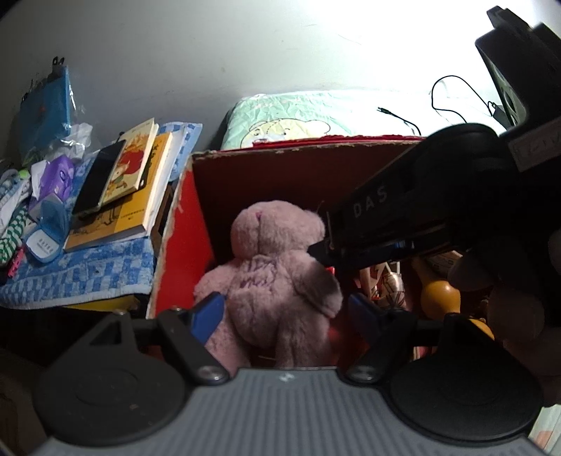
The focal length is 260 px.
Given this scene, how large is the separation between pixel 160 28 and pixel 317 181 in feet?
1.715

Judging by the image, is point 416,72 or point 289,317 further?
point 416,72

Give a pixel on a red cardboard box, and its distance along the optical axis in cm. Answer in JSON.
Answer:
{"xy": [179, 253], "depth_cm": 15.0}

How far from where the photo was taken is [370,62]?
47.6 centimetres

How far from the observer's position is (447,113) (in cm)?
46.6

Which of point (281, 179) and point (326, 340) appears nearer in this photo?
point (326, 340)

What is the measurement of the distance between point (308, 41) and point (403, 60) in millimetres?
225

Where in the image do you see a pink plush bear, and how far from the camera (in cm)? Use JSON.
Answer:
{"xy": [277, 267], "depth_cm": 16.5}

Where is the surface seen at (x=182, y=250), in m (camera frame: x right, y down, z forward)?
(-0.067, 0.011, 0.155)

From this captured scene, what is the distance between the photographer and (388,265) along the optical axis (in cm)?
21.0

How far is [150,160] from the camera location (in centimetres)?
40.6

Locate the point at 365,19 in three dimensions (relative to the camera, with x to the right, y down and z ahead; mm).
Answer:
(160, -449, 392)

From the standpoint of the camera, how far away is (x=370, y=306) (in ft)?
0.390

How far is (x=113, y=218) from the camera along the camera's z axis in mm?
329

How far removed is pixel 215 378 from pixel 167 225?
0.108 m

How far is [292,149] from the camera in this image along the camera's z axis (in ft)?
0.605

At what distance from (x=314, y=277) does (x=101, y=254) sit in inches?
12.63

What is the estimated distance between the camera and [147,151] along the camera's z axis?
0.392m

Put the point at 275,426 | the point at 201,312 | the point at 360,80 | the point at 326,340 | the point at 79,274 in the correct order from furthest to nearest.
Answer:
the point at 360,80, the point at 79,274, the point at 326,340, the point at 201,312, the point at 275,426
